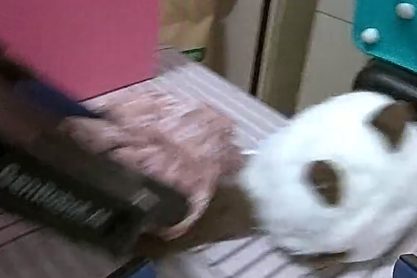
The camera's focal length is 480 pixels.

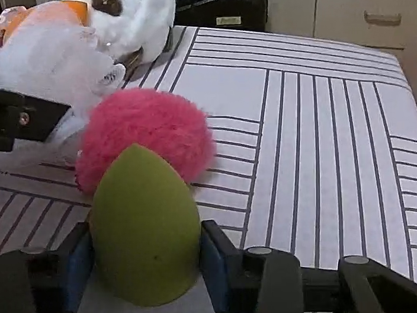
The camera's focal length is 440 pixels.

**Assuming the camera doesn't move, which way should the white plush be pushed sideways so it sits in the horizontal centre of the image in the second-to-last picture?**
left

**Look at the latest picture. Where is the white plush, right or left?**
left

